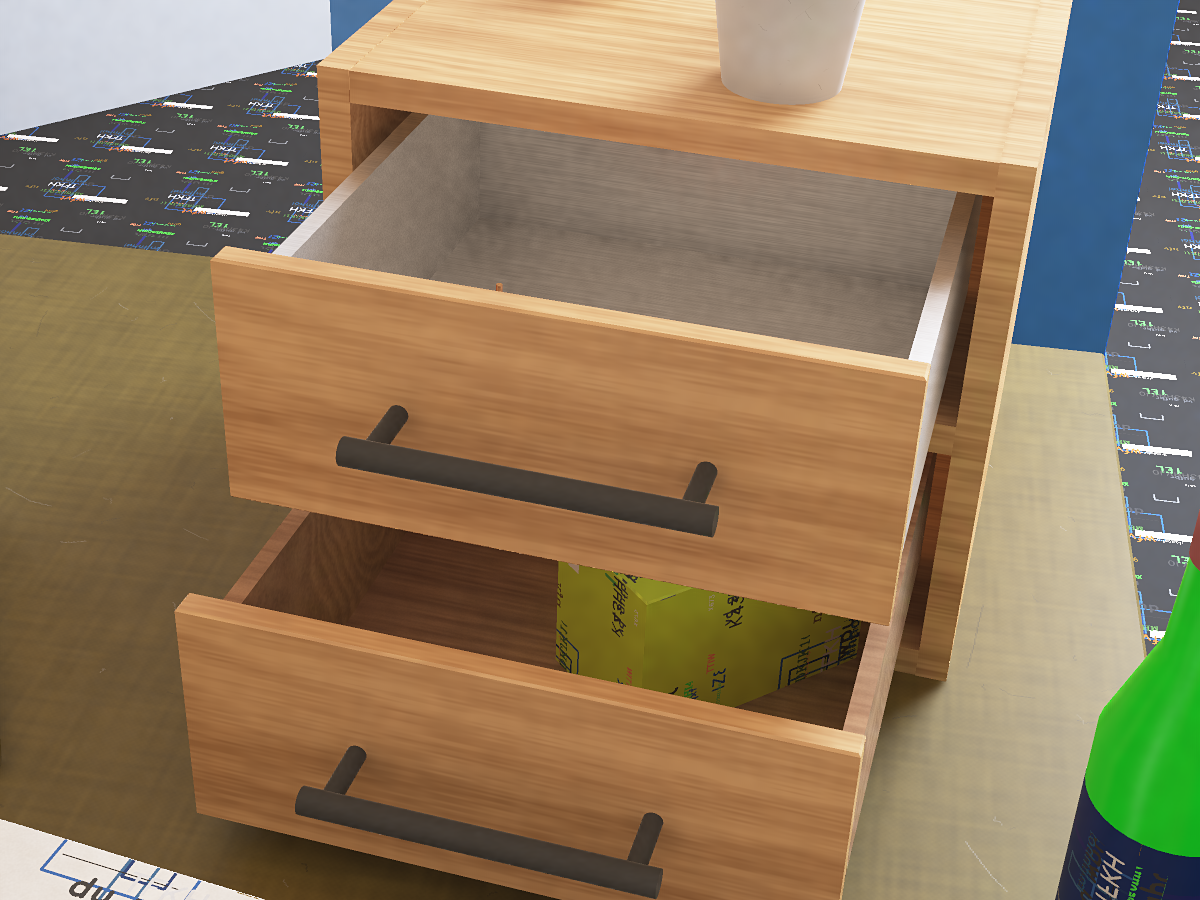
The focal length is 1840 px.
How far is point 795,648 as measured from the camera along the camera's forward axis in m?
0.814

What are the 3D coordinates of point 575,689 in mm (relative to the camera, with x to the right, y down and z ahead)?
(-9, 86, 659)

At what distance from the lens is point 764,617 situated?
2.595 ft

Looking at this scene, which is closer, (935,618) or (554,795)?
(554,795)

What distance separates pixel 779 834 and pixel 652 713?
0.066 m

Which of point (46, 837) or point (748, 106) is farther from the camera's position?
point (748, 106)

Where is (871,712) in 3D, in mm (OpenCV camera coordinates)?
(103, 100, 698)

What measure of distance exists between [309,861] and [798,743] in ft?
0.741

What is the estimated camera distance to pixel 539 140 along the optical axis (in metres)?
0.908

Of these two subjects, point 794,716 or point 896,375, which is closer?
point 896,375

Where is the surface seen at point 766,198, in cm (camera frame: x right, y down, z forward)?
(8.1, -12.2, 89.0)

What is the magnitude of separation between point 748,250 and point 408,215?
0.176m

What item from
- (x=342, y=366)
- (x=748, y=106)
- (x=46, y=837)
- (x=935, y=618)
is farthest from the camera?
(x=935, y=618)

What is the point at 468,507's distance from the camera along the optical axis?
2.270 feet

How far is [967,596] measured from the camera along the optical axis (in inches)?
36.05

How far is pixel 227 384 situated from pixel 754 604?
0.796 feet

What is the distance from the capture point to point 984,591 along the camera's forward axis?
0.920 m

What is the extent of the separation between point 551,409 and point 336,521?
0.191 m

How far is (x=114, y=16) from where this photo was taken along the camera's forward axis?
2.900m

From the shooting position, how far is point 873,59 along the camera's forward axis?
815 mm

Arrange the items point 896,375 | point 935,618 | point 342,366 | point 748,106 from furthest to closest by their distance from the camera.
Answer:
point 935,618
point 748,106
point 342,366
point 896,375

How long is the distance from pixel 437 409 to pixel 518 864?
16.7 cm

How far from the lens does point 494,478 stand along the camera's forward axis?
638 mm
